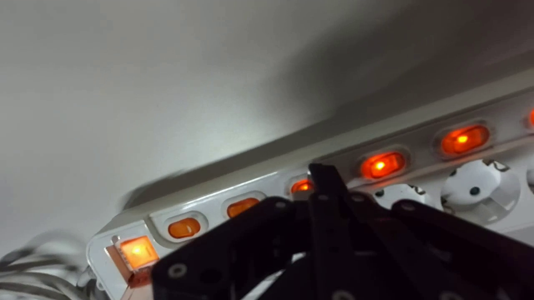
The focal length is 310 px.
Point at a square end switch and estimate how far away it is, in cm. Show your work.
Pixel: (139, 252)
Edges: (131, 239), (145, 267)
Size in pixels = sqrt((145 - 131)^2 + (267 - 239)^2) = 31 px
True size ≈ 2.2 cm
Depth = focal length * true size / size in pixels = 310 * 2.2 / 31 = 22.0 cm
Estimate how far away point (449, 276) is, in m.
0.076
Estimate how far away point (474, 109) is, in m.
0.157
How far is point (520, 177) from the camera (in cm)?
16.4
